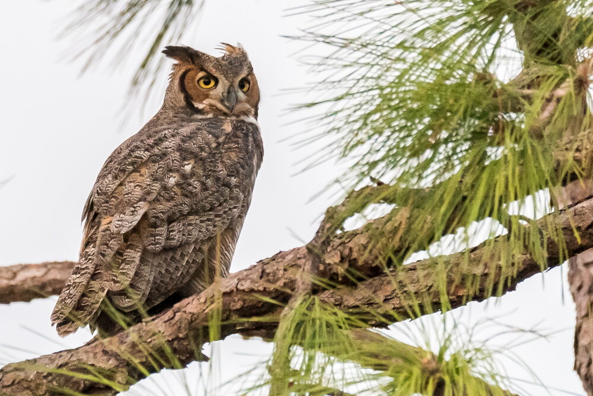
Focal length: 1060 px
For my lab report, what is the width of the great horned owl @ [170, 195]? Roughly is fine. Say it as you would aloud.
Twenty-two centimetres.
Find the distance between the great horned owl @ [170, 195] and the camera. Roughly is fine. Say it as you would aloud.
One hundred fifty-one centimetres.
